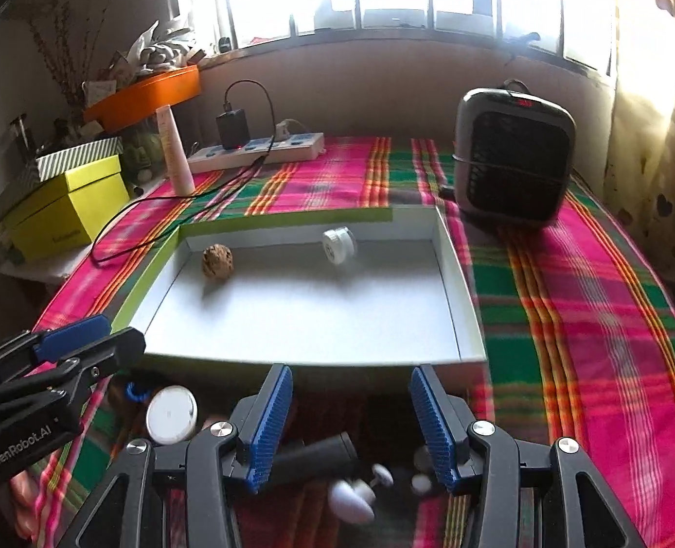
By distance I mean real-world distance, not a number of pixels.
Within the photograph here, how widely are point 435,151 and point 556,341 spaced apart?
370mm

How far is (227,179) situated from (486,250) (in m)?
0.379

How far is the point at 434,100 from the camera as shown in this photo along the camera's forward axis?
1.622 ft

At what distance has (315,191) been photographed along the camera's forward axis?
349 millimetres

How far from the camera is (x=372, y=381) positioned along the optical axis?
0.463ft

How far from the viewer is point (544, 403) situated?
0.135 meters

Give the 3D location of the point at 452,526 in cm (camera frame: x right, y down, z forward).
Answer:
(5.4, 12.1, 9.7)

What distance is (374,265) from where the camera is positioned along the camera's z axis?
23.7 cm

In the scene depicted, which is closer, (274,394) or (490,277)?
(274,394)

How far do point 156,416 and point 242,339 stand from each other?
0.083 metres

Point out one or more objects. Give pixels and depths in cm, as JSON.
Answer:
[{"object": "plaid-clothed table", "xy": [570, 309], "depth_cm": 18.3}, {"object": "tray", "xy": [458, 280], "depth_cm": 17.8}]

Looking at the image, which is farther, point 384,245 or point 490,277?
point 384,245

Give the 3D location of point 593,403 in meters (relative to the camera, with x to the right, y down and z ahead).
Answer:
(0.164, 0.080, 0.125)

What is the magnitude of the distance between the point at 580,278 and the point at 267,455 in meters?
0.280

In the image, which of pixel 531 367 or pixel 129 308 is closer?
pixel 531 367

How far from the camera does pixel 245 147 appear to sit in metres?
0.465

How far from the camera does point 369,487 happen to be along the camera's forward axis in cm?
11.1

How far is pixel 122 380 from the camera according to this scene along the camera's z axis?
152 millimetres
